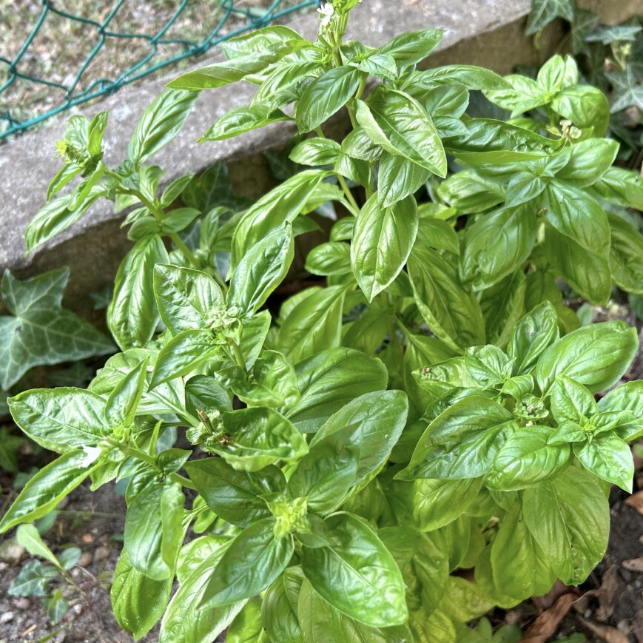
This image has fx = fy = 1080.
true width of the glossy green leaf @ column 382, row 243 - 3.3 centimetres.
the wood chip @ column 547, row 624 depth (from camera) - 75.5 centimetres.
